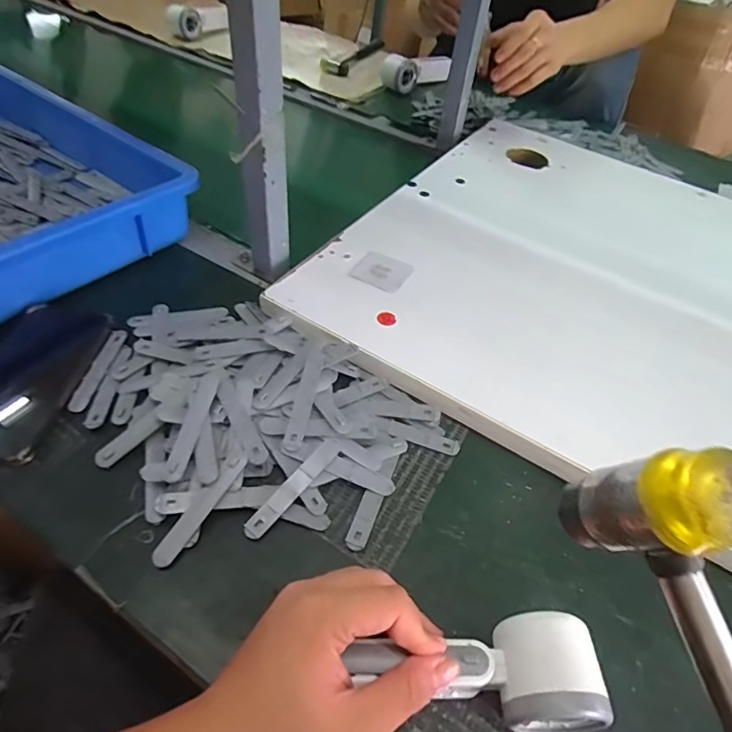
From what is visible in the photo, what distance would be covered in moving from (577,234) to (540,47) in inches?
11.20

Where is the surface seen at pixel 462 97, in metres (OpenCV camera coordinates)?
(0.144, -0.403, 0.765)

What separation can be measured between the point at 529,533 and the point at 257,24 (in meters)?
0.439

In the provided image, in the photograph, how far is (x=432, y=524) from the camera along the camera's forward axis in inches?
15.48

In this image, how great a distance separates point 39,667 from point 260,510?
0.272 meters

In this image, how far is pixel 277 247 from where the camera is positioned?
21.00 inches

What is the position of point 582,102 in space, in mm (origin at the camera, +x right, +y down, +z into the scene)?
(416, -506, 981)

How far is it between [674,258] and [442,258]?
30.3 centimetres

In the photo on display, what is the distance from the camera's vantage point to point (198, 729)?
0.250m

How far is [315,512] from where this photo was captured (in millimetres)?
383

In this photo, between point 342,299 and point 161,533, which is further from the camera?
point 342,299

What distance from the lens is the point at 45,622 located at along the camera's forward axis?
50.0cm

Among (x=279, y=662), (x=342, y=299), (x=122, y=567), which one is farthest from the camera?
(x=342, y=299)

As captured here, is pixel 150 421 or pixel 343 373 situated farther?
pixel 343 373

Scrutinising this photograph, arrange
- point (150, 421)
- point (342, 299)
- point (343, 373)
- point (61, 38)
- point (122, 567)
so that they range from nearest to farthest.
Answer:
point (122, 567), point (150, 421), point (343, 373), point (342, 299), point (61, 38)

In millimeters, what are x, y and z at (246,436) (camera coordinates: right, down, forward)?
(-94, 55, 400)

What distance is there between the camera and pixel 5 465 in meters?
0.389

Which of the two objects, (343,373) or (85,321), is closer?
(343,373)

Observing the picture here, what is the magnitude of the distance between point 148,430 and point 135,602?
5.12 inches

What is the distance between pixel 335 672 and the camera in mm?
256

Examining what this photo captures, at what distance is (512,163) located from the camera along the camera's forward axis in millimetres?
743

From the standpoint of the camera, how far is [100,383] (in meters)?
0.447

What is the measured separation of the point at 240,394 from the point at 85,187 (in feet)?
1.380
